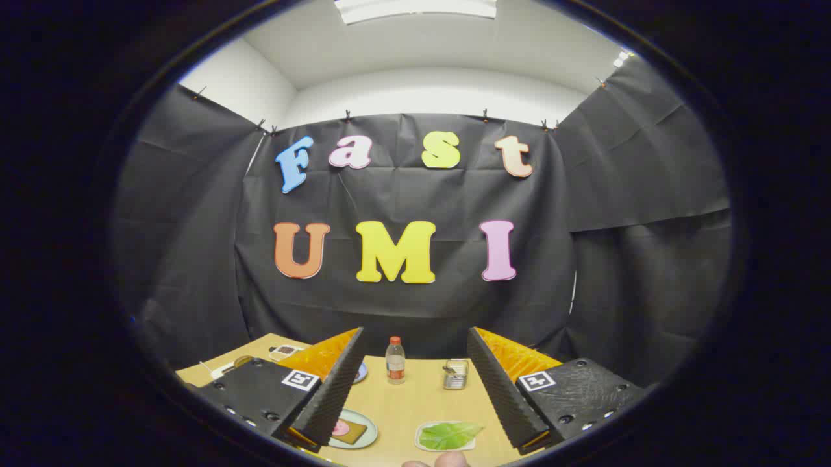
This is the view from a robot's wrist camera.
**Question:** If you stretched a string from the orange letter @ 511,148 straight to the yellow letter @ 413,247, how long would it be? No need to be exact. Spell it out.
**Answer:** Seventy-six centimetres.

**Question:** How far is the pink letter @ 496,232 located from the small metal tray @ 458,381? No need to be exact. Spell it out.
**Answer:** Seventy-one centimetres.

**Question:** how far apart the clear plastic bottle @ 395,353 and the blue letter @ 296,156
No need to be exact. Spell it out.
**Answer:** One hundred twenty-two centimetres.

